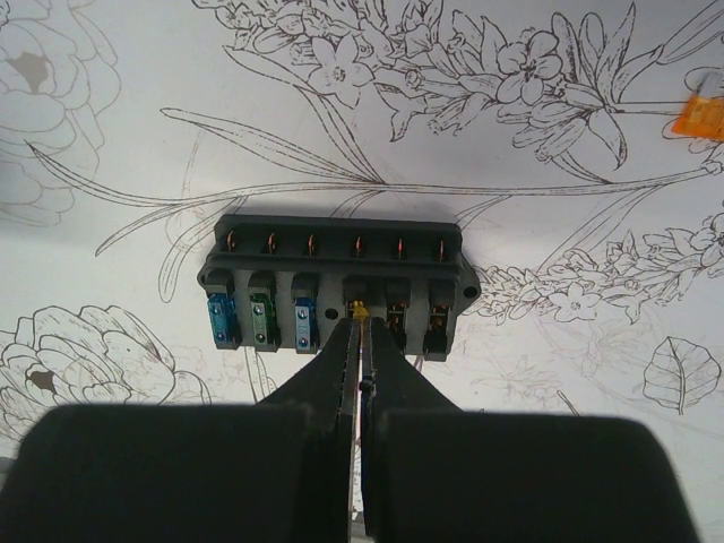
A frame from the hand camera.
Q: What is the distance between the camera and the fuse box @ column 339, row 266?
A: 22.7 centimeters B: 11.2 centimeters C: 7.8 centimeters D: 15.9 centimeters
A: D
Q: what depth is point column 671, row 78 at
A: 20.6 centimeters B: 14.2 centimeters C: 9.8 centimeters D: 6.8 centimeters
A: B
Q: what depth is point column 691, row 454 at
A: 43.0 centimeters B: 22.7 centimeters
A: B
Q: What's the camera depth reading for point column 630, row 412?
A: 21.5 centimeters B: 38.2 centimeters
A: A
